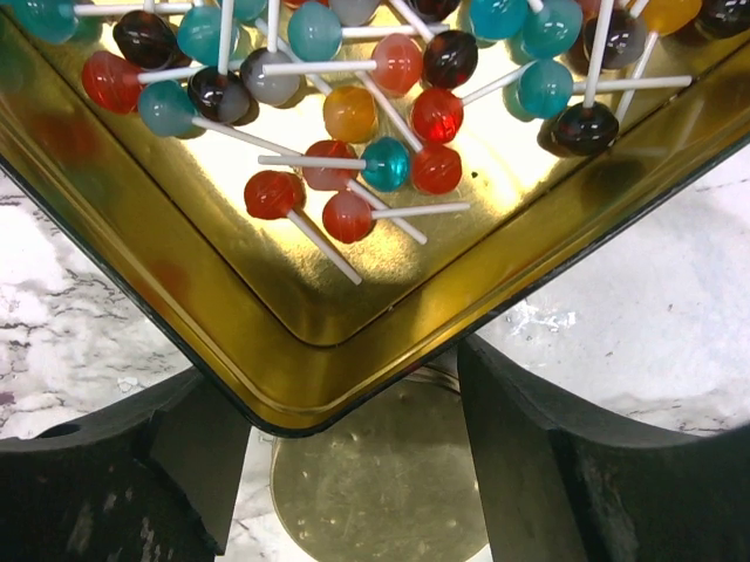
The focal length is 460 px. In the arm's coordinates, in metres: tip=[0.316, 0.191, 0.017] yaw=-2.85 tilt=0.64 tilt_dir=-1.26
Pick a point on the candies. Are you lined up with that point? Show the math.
Candies: at (352, 117)
Going straight down, the gripper lands at: (360, 344)
Offset right in the picture ≈ 0.000 m
Offset up in the picture ≈ 0.068 m
Picture right, in the arm's axes = (cos(yaw), sin(yaw)) = (cos(-2.85), sin(-2.85)) = (-0.958, -0.287)
Picture up, in the arm's axes = (-sin(yaw), cos(yaw)) = (0.287, -0.958)
Move = offset right × picture right + offset up × picture up = 0.000 × (-0.958, -0.287) + 0.068 × (0.287, -0.958) = (0.020, -0.065) m
Goal = tip + move = (0.316, 0.191) + (0.020, -0.065) = (0.336, 0.126) m
Distance to move = √(0.020² + (-0.065)²) = 0.068 m
Lined up (within 0.02 m)? 0.068 ≥ 0.02, so no
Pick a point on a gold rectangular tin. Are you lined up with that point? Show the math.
Gold rectangular tin: at (293, 351)
Going straight down, the gripper lands at: (360, 344)
Offset right in the picture ≈ -0.019 m
Offset up in the picture ≈ 0.002 m
Picture right, in the arm's axes = (cos(yaw), sin(yaw)) = (cos(-2.85), sin(-2.85)) = (-0.958, -0.287)
Picture up, in the arm's axes = (-sin(yaw), cos(yaw)) = (0.287, -0.958)
Move = offset right × picture right + offset up × picture up = -0.019 × (-0.958, -0.287) + 0.002 × (0.287, -0.958) = (0.019, 0.004) m
Goal = tip + move = (0.316, 0.191) + (0.019, 0.004) = (0.335, 0.195) m
Distance to move = √(0.019² + 0.004²) = 0.019 m
Lined up (within 0.02 m)? 0.019 < 0.02, so yes
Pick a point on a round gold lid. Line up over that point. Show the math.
Round gold lid: at (375, 492)
Going straight down, the gripper lands at: (360, 344)
Offset right in the picture ≈ 0.004 m
Offset up in the picture ≈ -0.050 m
Picture right, in the arm's axes = (cos(yaw), sin(yaw)) = (cos(-2.85), sin(-2.85)) = (-0.958, -0.287)
Picture up, in the arm's axes = (-sin(yaw), cos(yaw)) = (0.287, -0.958)
Move = offset right × picture right + offset up × picture up = 0.004 × (-0.958, -0.287) + (-0.050) × (0.287, -0.958) = (-0.018, 0.047) m
Goal = tip + move = (0.316, 0.191) + (-0.018, 0.047) = (0.298, 0.238) m
Distance to move = √((-0.018)² + 0.047²) = 0.050 m
Lined up already (within 0.02 m)? 0.050 ≥ 0.02, so no
